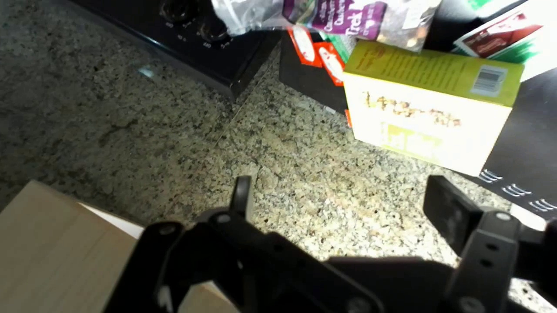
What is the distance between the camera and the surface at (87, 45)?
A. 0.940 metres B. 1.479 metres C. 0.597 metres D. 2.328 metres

C.

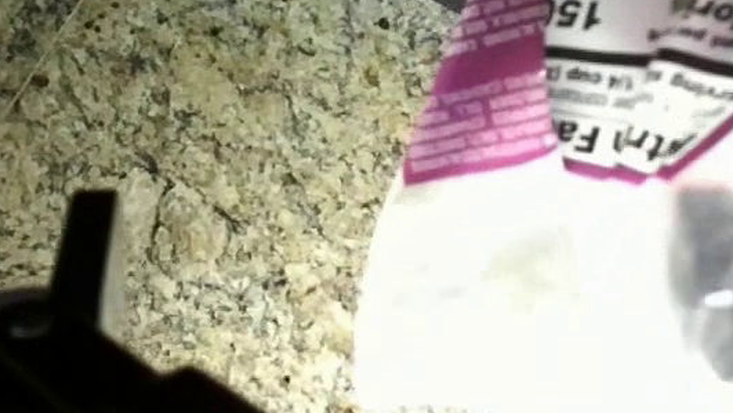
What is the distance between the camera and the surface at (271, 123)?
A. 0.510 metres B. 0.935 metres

A.

